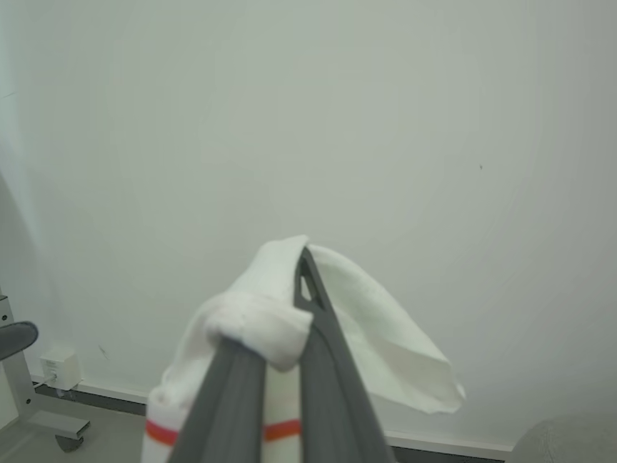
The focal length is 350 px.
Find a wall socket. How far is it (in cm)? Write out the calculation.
Location: (58, 367)
Edge pixels: (57, 347), (65, 391)
Size in pixels = sqrt((65 - 57)^2 + (391 - 347)^2) = 45 px
True size: about 12.1 cm
Distance from the camera = focal length * true size / size in pixels = 350 * 12.1 / 45 = 94.1 cm
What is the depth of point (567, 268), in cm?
54.1
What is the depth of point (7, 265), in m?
0.96
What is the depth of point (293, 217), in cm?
66.3
